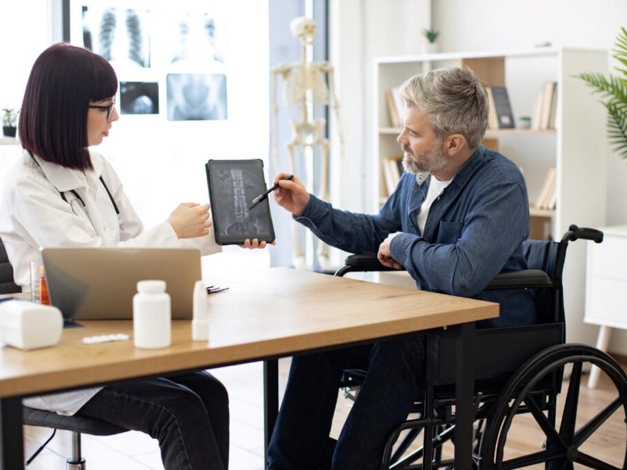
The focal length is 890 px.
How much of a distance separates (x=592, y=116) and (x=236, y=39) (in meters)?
1.90

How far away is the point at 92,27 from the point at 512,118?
2.09 metres

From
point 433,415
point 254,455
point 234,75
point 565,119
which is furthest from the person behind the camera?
point 234,75

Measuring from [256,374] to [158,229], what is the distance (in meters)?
2.15

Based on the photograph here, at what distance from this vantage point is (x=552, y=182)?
4240mm

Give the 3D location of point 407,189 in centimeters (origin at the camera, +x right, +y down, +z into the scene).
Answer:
(27, -13, 257)

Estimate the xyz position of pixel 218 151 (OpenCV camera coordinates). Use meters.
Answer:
(-0.51, -0.45, 4.77)

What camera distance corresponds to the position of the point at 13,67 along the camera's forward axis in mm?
3948

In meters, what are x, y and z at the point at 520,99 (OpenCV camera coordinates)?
(1.09, -0.71, 4.69)

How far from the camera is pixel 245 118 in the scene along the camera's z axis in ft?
16.0

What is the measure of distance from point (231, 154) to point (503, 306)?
276cm

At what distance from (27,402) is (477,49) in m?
3.61

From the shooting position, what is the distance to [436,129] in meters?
2.33

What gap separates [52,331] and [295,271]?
1.01 m

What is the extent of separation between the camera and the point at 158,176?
4.48m

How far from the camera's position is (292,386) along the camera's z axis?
92.4 inches

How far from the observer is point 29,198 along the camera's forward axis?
2.02 metres

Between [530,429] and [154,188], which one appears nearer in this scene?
[530,429]

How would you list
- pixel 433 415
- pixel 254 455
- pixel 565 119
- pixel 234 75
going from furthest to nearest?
pixel 234 75, pixel 565 119, pixel 254 455, pixel 433 415

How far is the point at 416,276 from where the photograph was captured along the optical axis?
2269 millimetres

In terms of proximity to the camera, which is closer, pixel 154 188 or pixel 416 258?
pixel 416 258

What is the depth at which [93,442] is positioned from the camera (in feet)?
10.6

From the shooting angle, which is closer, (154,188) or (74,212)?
(74,212)
